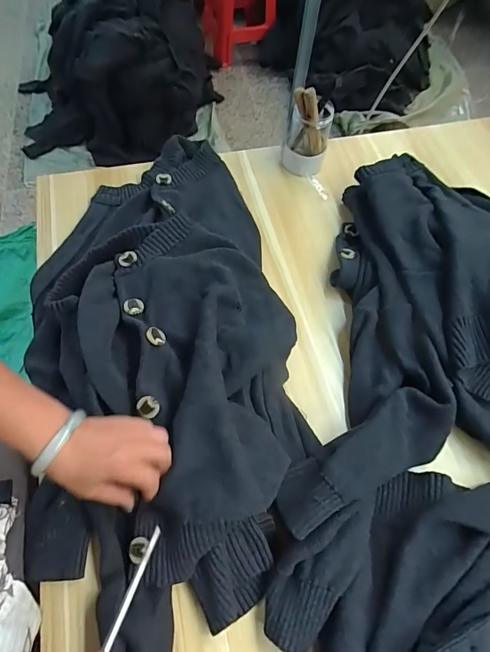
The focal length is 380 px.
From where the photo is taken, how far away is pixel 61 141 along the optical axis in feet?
5.662

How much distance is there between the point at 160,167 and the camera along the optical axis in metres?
0.717

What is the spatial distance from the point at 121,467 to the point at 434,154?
948mm

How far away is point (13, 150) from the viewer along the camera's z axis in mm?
1741

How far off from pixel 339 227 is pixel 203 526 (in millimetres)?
538

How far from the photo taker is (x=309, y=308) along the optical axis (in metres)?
0.637

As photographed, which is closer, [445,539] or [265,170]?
[445,539]

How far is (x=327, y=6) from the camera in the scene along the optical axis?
6.741ft

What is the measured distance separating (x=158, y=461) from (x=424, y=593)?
0.318 m

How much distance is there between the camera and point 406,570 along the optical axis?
413 mm

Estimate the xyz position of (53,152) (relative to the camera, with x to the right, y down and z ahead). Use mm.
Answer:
(-841, -763, 1653)

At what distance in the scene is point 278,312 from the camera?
0.555m

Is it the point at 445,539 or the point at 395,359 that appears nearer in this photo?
the point at 445,539

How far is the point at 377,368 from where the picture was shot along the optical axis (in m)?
0.540

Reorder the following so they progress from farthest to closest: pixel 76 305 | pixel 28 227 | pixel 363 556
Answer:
pixel 28 227 > pixel 76 305 > pixel 363 556

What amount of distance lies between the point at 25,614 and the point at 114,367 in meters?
0.258

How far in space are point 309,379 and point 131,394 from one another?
0.828ft

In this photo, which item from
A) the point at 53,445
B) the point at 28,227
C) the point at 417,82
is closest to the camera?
the point at 53,445

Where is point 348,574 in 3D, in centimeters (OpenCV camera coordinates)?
(11.2, 27.1, 41.0)

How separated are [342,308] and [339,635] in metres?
0.424

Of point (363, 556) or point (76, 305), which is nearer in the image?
point (363, 556)

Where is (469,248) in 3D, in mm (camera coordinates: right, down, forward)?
(318, -110, 533)

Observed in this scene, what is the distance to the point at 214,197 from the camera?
68.8cm
